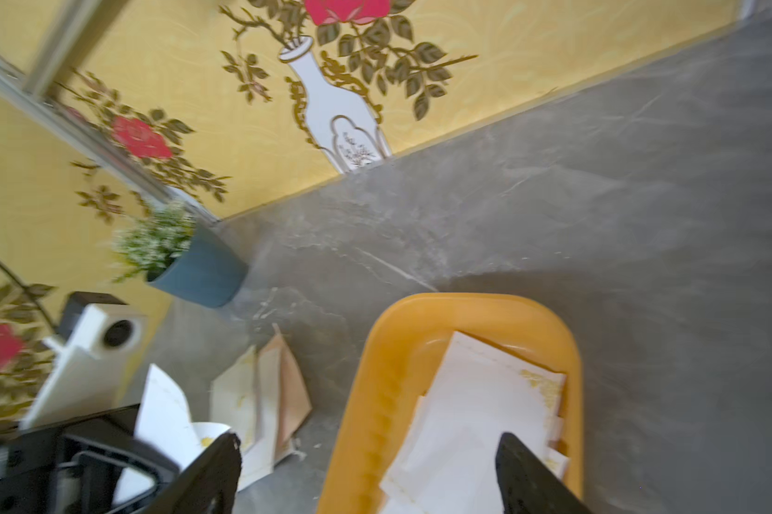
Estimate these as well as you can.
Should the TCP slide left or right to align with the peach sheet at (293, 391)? left
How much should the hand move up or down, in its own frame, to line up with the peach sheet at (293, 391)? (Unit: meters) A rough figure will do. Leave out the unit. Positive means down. 0.21
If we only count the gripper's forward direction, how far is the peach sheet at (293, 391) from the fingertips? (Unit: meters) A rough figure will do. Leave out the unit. 0.22
